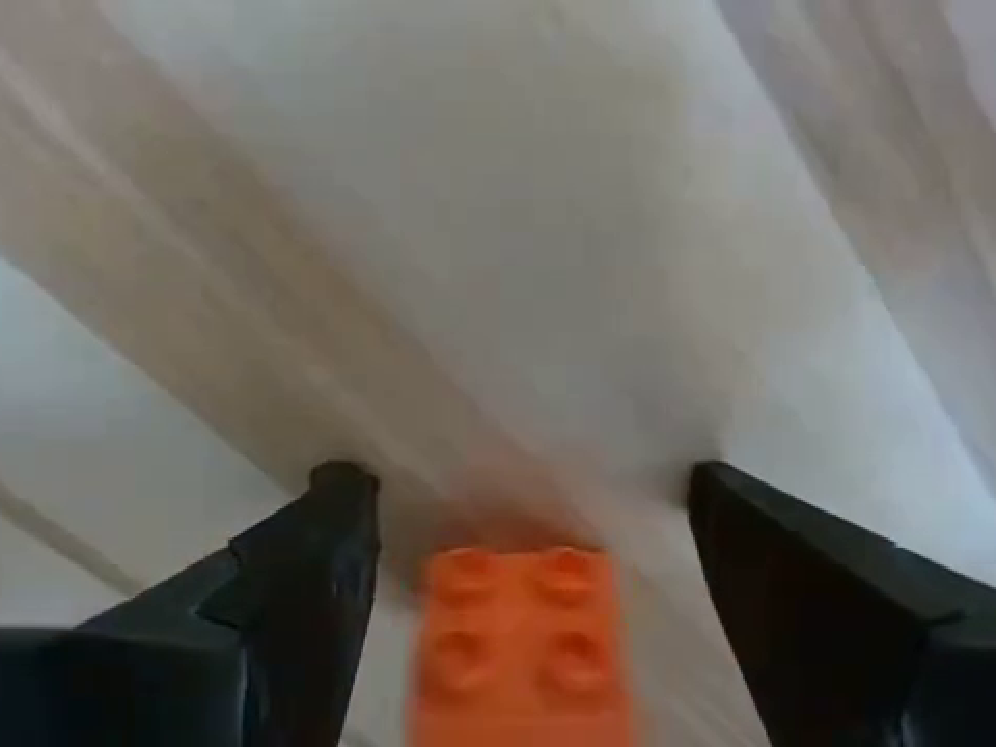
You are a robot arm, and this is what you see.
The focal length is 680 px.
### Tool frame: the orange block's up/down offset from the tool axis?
Down by 1.2 centimeters

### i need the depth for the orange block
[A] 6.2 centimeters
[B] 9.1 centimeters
B

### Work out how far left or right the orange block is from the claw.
Left by 0.5 centimeters

